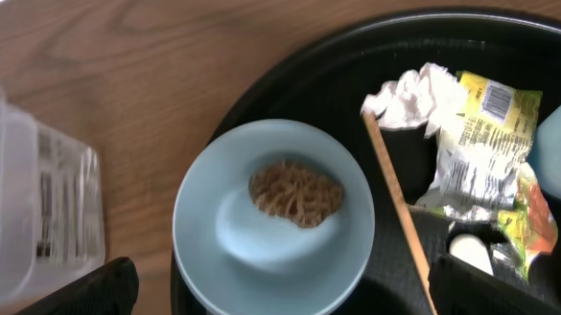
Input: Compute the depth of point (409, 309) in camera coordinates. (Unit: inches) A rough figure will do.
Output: 8 in.
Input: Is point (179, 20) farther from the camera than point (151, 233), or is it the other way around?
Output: Point (179, 20).
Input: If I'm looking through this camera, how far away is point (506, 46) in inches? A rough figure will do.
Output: 9 in.
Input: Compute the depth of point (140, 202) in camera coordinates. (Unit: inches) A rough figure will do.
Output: 10 in.
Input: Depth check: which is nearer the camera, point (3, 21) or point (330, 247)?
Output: Point (330, 247).
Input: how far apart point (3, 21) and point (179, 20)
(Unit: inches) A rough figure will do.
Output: 8 in.
